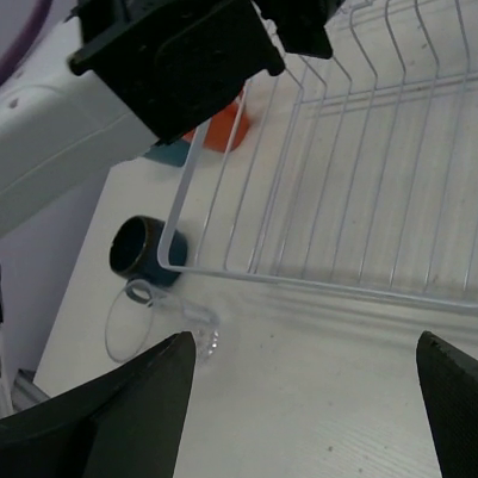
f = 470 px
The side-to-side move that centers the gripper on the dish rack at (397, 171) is 8.1 cm to the right.
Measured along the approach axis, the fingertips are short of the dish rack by 25.5 cm.
